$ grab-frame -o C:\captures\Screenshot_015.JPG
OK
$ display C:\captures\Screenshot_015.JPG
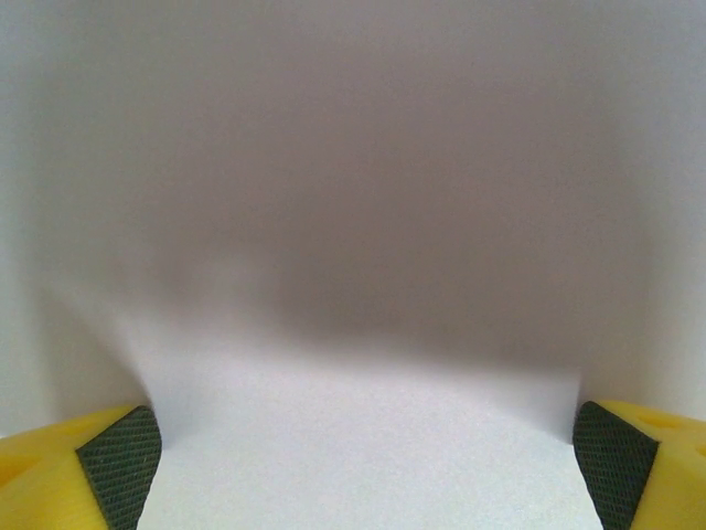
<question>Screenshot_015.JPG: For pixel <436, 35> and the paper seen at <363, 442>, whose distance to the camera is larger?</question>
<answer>The paper seen at <363, 442>.</answer>
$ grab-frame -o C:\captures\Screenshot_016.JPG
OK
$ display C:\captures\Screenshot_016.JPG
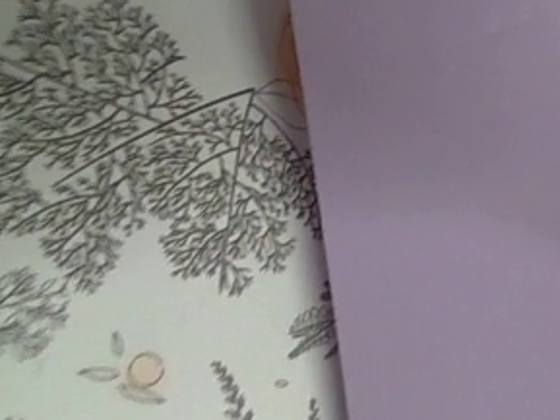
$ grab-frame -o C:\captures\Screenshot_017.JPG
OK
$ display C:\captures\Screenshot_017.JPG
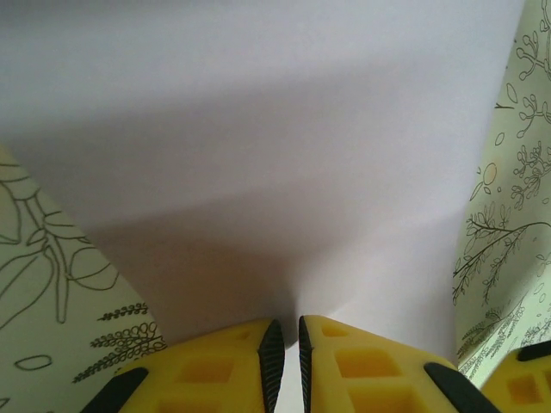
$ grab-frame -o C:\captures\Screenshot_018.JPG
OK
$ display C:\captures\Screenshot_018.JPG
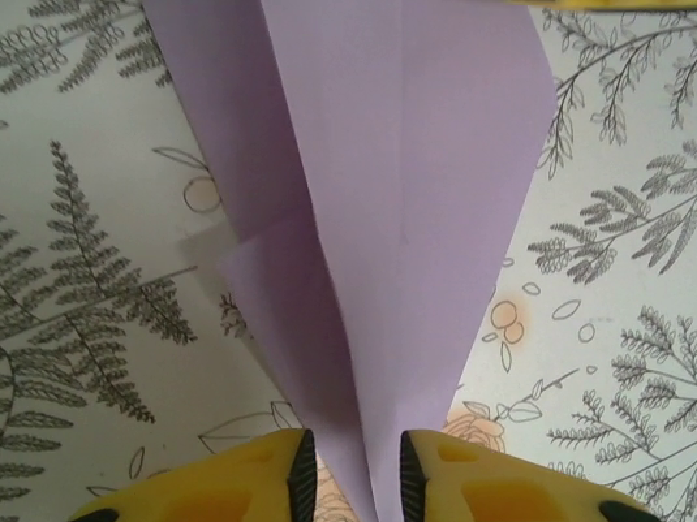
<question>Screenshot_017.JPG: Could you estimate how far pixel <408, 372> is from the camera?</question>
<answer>0.060m.</answer>
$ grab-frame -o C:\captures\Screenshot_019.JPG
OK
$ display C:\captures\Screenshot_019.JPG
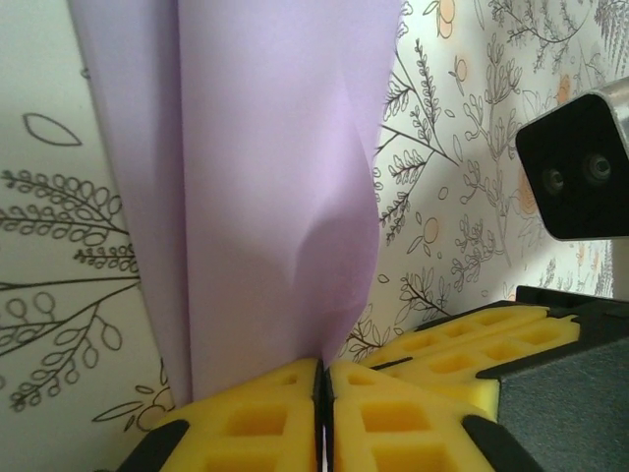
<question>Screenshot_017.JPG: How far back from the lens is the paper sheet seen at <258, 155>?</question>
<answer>0.077m.</answer>
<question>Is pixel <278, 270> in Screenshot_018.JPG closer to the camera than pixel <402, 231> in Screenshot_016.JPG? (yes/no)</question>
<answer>Yes.</answer>
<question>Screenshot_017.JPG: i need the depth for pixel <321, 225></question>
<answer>0.091m.</answer>
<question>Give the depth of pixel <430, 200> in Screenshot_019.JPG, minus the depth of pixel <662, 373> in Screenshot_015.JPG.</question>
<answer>0.034m.</answer>
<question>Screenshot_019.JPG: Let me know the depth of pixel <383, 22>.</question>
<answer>0.097m.</answer>
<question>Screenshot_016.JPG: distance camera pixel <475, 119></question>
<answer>0.170m.</answer>
